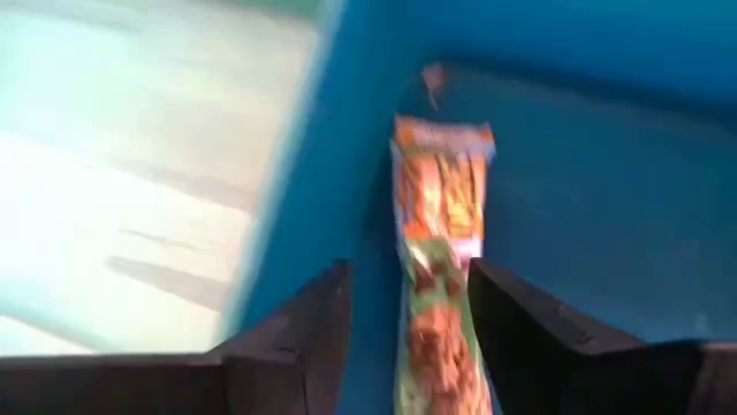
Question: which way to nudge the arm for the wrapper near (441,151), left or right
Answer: right

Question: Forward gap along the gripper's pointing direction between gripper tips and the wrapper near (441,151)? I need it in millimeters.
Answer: 44mm

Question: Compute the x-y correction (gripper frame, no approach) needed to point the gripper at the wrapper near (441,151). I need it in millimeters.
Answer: 14mm right and 26mm up

